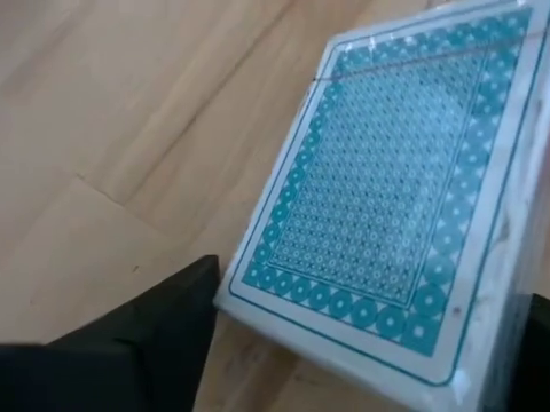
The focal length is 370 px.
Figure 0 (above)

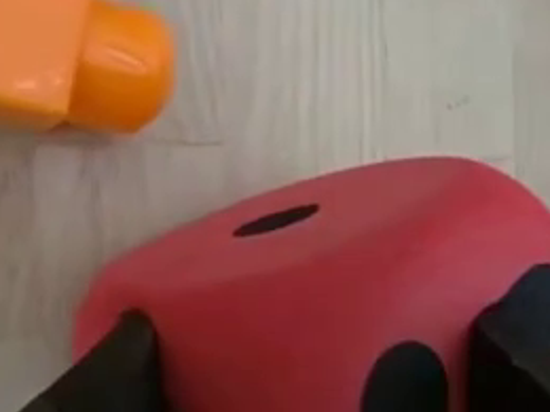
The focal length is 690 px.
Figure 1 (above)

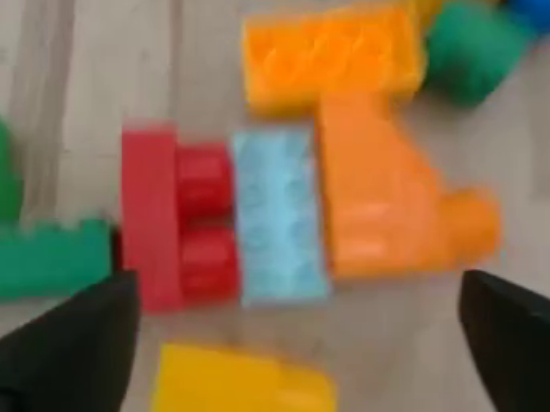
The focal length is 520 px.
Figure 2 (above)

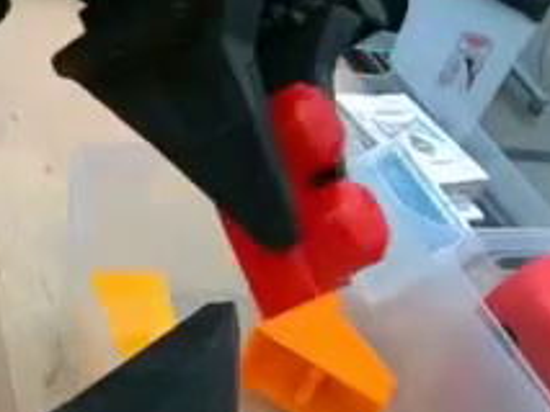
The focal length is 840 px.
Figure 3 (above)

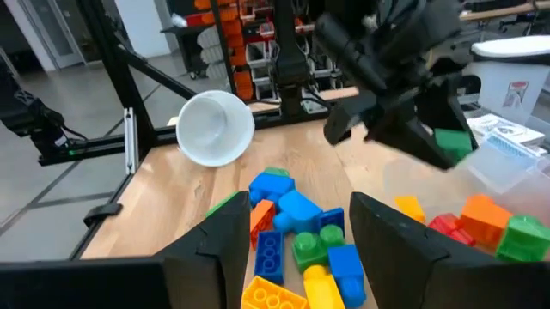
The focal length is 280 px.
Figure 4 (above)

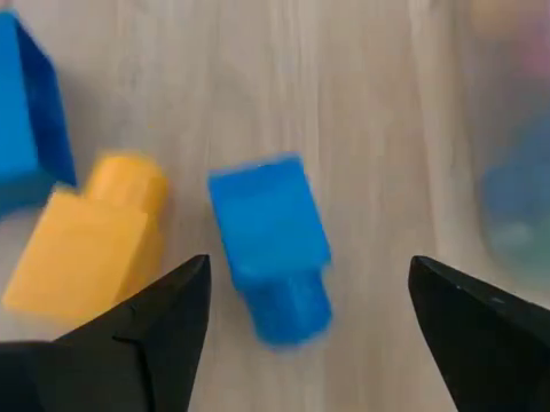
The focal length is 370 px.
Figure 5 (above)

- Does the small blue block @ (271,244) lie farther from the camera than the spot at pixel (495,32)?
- no
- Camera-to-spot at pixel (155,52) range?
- about 161 mm
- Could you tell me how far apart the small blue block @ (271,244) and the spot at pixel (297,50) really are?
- about 99 mm
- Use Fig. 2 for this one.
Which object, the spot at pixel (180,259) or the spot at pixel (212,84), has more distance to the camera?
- the spot at pixel (212,84)
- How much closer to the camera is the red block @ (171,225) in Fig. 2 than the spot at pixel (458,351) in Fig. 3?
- 168 mm
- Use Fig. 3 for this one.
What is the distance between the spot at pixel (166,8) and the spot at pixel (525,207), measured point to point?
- about 331 mm
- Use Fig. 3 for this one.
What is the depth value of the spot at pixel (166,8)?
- about 221 mm
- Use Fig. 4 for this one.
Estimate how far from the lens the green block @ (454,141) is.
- about 248 mm
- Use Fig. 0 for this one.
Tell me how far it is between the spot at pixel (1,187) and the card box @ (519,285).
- about 137 mm
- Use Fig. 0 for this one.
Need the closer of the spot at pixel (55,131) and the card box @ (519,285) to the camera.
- the card box @ (519,285)
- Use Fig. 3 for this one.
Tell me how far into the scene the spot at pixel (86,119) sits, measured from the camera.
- about 503 mm
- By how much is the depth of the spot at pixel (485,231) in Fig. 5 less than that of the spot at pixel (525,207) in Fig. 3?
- 347 mm
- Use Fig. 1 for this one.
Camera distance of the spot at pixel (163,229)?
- about 151 mm
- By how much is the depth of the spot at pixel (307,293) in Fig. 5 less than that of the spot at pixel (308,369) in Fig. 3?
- 234 mm
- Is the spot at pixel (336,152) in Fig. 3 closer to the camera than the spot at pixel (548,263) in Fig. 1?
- no
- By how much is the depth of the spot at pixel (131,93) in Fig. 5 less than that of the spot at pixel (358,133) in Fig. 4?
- 428 mm
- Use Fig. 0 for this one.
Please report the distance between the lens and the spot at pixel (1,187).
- about 114 mm
